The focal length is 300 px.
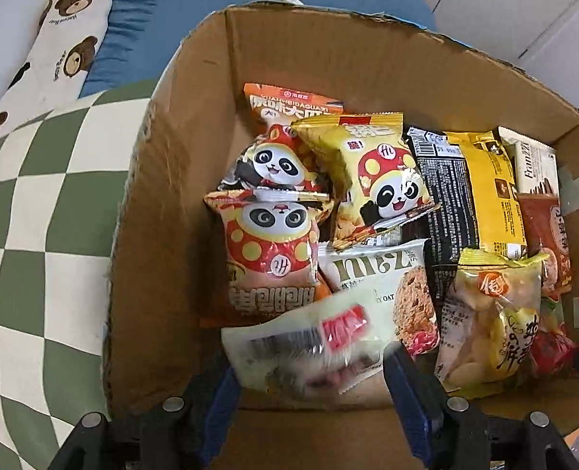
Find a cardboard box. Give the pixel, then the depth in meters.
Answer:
(158,212), 0.128 meters

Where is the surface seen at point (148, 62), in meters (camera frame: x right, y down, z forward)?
(-0.419, -0.518, 0.688)

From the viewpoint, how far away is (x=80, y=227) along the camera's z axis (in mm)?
202

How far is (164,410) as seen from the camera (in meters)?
0.07

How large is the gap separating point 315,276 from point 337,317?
6.4cm

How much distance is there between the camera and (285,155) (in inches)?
7.80

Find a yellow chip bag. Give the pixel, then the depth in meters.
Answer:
(498,318), 0.143 meters

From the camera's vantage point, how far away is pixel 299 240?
0.519 ft

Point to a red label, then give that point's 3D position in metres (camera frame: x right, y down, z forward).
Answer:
(344, 329), at (0.019, 0.032, 0.096)

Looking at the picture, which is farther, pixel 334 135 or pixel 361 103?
pixel 361 103

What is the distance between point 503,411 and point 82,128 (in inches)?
16.85

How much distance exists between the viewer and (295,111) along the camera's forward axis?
21.1 centimetres

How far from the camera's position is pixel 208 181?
187mm

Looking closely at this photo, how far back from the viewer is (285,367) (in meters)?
0.09

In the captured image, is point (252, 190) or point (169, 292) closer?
point (169, 292)

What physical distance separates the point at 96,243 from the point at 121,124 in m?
0.11

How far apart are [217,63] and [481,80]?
197 millimetres

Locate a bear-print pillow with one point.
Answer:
(67,45)

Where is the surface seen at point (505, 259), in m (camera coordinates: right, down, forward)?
(0.139, 0.012, 0.152)

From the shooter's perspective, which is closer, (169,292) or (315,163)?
(169,292)

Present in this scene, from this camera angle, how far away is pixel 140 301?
11.0 centimetres

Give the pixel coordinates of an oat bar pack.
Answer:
(388, 284)
